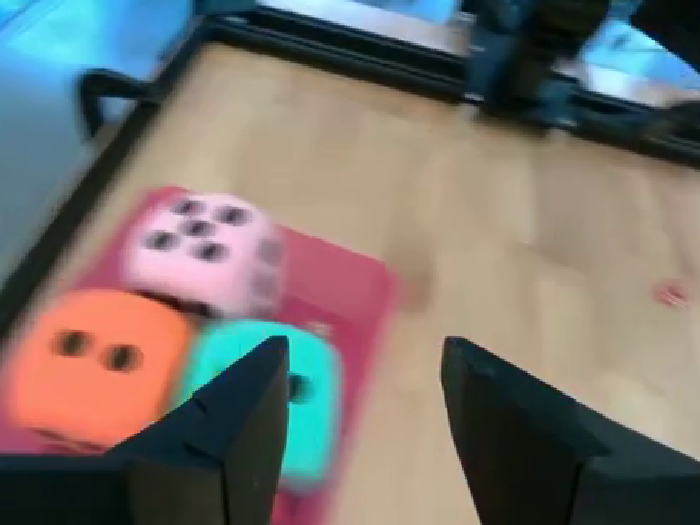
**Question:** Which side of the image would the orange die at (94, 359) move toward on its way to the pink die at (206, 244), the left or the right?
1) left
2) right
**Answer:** 2

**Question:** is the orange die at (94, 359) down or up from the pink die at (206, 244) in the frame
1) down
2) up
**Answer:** 1

